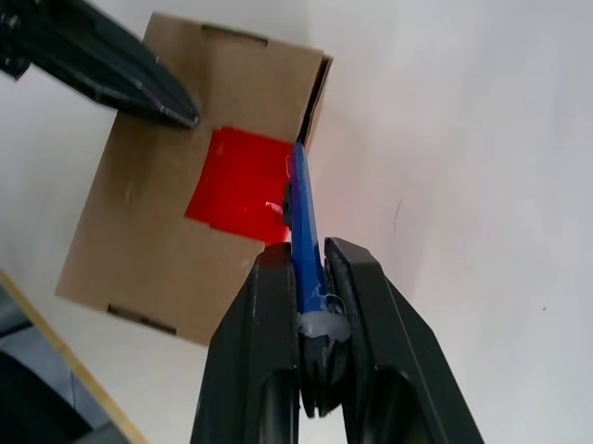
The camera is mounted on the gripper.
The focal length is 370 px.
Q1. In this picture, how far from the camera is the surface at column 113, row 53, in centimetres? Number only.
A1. 14.0

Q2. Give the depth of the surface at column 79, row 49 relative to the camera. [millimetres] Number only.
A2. 134

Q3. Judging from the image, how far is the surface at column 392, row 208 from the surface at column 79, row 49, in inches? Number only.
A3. 6.8

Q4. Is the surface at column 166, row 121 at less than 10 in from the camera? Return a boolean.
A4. true

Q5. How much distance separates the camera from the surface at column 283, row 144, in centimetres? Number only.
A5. 15.0

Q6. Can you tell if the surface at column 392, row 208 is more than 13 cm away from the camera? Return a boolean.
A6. true

